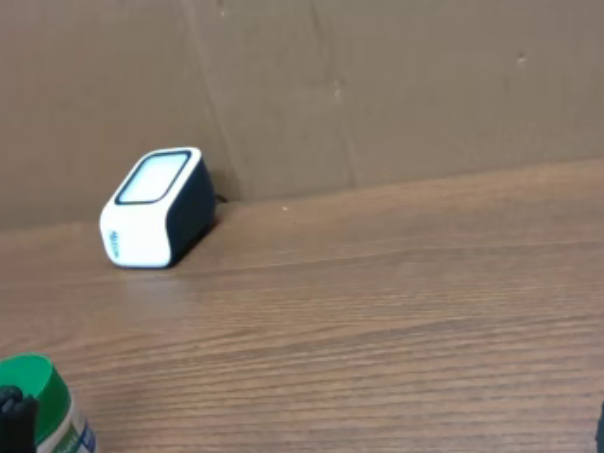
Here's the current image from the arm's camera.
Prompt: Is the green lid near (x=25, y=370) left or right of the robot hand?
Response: That's left.

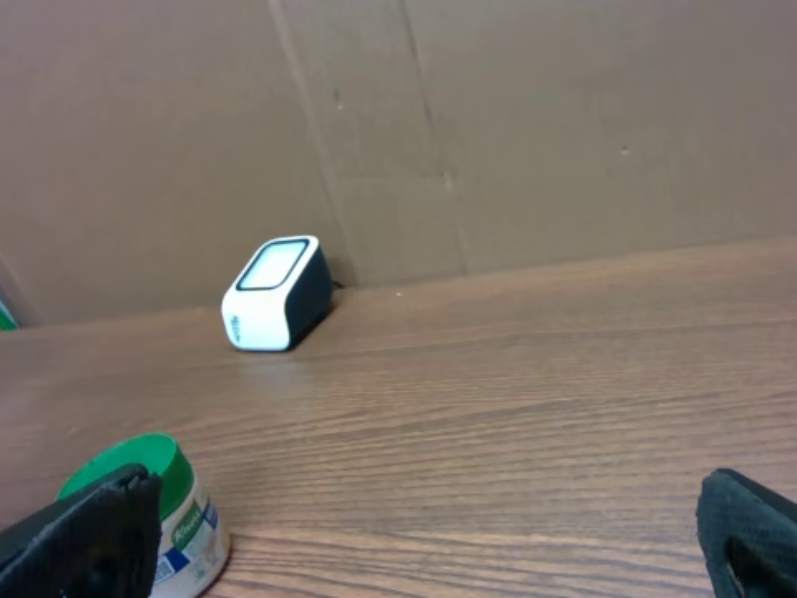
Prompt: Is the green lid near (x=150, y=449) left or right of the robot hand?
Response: That's left.

